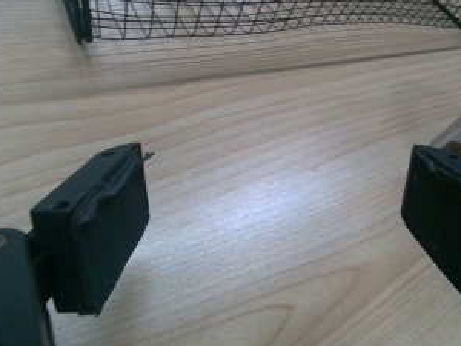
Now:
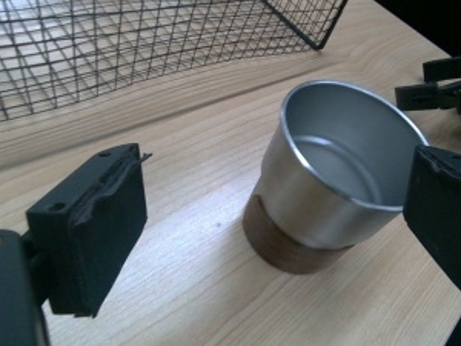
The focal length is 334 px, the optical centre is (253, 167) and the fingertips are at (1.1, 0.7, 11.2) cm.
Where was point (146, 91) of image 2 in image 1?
[316, 36]
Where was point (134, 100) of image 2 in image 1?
[307, 42]
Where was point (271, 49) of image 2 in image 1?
[421, 20]
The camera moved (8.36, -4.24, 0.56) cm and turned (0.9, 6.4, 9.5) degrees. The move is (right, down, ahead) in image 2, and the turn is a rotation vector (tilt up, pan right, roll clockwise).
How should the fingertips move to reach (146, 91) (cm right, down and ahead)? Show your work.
Match in image 1: (316, 36)
Lens distortion: small
Corrected for the turn = (316, 36) rotated by (-0.9, -6.4, -9.5) degrees = (256, 38)
Disparity in x = 256 − 146 = 110 px
Pixels from centre = 256 − 253 = 3 px
Depth = (focal length × move right − pixels from centre × move ahead) ÷ disparity = (334 × 8.36 − 3 × 0.56) ÷ 110 = (2792.24 − 1.68) ÷ 110 = 2790.56 ÷ 110 = 25.4 cm
Right of the camera = (x − centre x) × depth ÷ focal length = (146 − 253) × 25.4 ÷ 334 = -8.1 cm
Down from the camera = (y − centre y) × depth ÷ focal length = (91 − 167) × 25.4 ÷ 334 = -5.8 cm
Offset = (right, down, depth) − fingertips = (-8.1, -5.8, 25.4) − (1.1, 0.7, 11.2) = (-9.2, -6.5, 14.2) cm
If I closed now, would that point be between the fingertips? no
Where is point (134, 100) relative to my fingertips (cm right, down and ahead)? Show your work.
Match in image 1: (307, 42)
Lens distortion: small
Corrected for the turn = (307, 42) rotated by (-0.9, -6.4, -9.5) degrees = (249, 45)
Disparity in x = 249 − 134 = 115 px
Pixels from centre = 249 − 253 = -4 px
Depth = (focal length × move right − pixels from centre × move ahead) ÷ disparity = (334 × 8.36 − (-4) × 0.56) ÷ 115 = (2792.24 − (-2.24)) ÷ 115 = 2794.48 ÷ 115 = 24.3 cm
Right of the camera = (x − centre x) × depth ÷ focal length = (134 − 253) × 24.3 ÷ 334 = -8.7 cm
Down from the camera = (y − centre y) × depth ÷ focal length = (100 − 167) × 24.3 ÷ 334 = -4.9 cm
Offset = (right, down, depth) − fingertips = (-8.7, -4.9, 24.3) − (1.1, 0.7, 11.2) = (-9.8, -5.6, 13.1) cm
If I closed now, would that point be between the fingertips? no
